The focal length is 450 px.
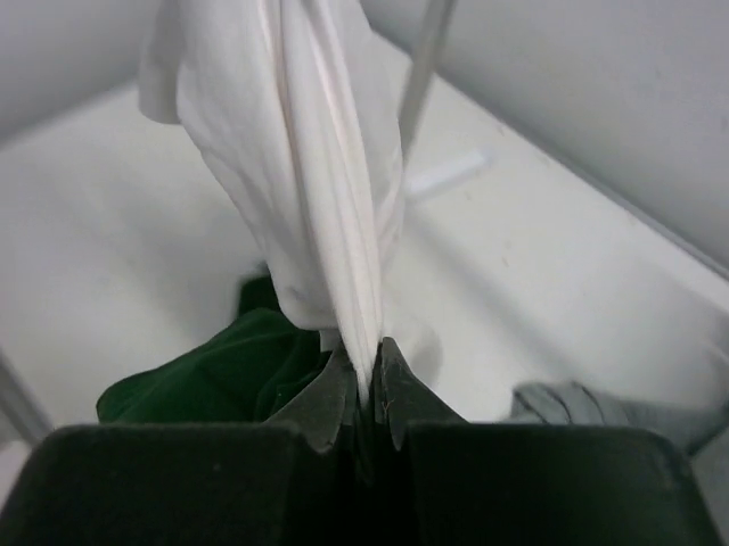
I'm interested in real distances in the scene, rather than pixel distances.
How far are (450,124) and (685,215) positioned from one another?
36.1 centimetres

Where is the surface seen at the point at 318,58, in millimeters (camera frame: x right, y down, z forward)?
(-15, -61, 125)

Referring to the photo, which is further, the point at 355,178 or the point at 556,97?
the point at 556,97

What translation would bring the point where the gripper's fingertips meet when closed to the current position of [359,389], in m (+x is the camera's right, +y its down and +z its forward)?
(0.000, 0.001, -0.051)

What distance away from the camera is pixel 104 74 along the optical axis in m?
0.707

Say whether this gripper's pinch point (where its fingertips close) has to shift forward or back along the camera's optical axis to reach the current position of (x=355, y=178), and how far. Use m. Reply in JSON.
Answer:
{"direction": "back", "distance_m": 0.018}

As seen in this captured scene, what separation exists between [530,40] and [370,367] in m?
0.679

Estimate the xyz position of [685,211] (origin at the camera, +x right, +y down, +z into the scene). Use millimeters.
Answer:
(447, -92, 629)

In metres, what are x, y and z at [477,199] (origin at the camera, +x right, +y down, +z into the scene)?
(0.148, -0.105, 0.614)

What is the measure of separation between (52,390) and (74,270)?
13.7 centimetres

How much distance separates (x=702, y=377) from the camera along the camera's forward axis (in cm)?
52.1

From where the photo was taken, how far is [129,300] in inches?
19.30

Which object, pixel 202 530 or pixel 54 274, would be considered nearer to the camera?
pixel 202 530

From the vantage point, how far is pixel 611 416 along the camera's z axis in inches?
17.77

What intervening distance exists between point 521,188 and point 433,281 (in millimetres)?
209

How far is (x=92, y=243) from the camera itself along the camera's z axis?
519 millimetres

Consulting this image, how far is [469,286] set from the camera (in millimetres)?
548

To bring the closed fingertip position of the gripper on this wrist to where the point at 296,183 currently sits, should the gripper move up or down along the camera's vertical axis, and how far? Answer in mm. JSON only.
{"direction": "up", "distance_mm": 50}

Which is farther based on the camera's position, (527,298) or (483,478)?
(527,298)

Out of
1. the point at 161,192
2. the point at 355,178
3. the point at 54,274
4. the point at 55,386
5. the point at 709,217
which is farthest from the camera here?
the point at 709,217

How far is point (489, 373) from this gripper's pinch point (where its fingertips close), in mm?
383

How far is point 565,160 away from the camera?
678 millimetres

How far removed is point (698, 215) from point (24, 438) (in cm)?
84.3

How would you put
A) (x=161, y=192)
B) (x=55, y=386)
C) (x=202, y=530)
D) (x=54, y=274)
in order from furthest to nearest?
(x=161, y=192) → (x=54, y=274) → (x=55, y=386) → (x=202, y=530)

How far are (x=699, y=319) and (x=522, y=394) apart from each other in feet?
0.907

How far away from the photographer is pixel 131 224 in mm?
536

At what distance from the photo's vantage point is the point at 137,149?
1.944 feet
